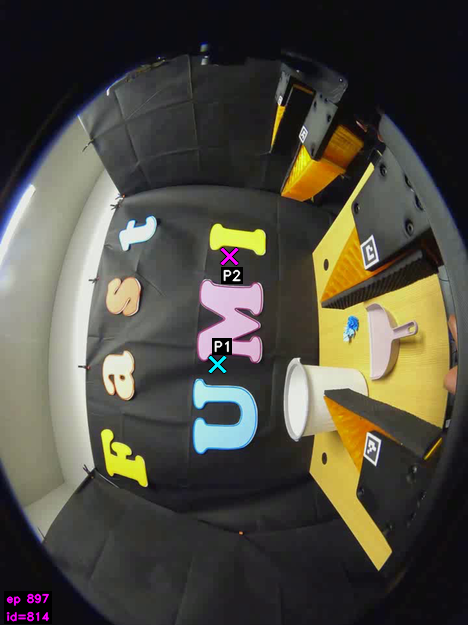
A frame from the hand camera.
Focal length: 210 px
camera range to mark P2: 890 millimeters
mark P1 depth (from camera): 798 millimeters
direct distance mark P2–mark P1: 465 millimeters
